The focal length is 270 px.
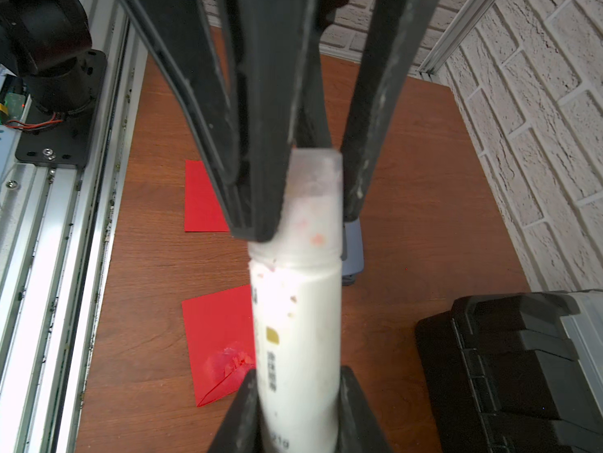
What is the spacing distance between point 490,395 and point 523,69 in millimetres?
609

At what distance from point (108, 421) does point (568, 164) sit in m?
0.76

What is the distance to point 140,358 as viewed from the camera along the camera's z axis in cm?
29.9

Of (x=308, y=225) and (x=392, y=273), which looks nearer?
(x=308, y=225)

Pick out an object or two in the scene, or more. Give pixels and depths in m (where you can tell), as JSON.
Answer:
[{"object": "translucent cap", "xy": [314, 200]}, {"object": "glue stick", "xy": [297, 328], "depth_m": 0.064}]

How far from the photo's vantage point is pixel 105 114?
15.83 inches

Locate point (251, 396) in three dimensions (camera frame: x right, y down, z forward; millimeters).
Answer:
(-15, 46, 79)

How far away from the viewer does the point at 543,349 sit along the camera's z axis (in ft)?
0.83

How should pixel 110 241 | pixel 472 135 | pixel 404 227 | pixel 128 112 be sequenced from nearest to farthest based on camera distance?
pixel 110 241
pixel 128 112
pixel 404 227
pixel 472 135

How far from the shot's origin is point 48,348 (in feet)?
0.93

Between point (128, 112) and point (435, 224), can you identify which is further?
point (435, 224)

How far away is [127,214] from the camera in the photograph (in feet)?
1.15

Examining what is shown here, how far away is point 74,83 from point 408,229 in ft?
1.75

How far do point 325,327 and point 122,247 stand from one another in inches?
13.74

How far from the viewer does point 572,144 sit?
489 mm

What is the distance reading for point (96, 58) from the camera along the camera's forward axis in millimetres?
426

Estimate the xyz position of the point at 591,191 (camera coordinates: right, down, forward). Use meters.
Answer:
(0.490, -0.055, 0.463)

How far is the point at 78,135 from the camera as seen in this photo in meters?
0.37
